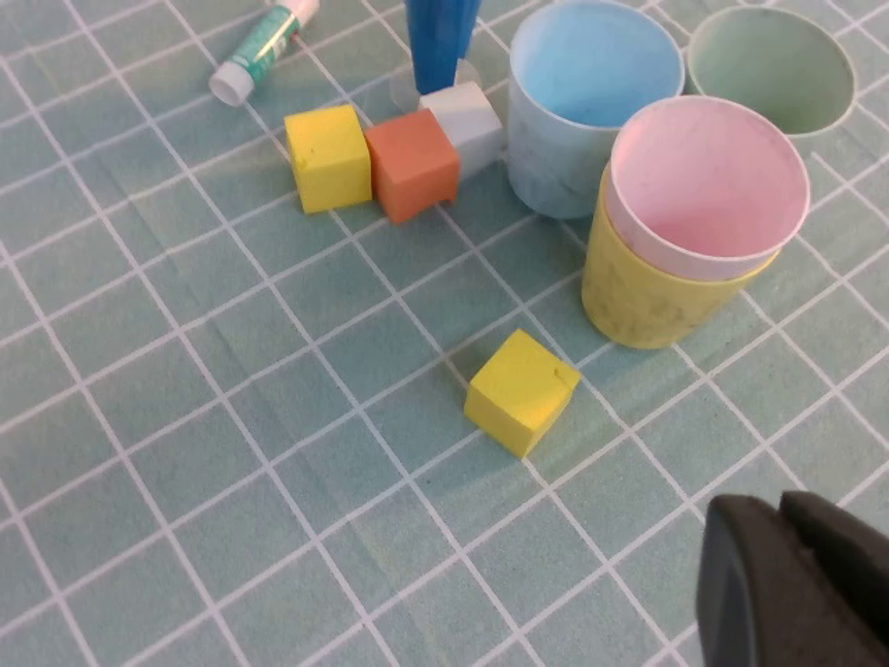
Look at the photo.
Input: Is it accurate to tell a viewer of this photo that the white cube at x=461, y=107 sits on the left side of the pink cup at x=709, y=186?
Output: yes
Input: For someone behind the camera facing the same way, is the yellow cup at x=643, y=306 on their left-hand side?
Output: no
Input: Starting at the yellow cup at x=643, y=306 in the picture, which horizontal direction leads away from the orange cube at x=414, y=160, left or right?
Output: right
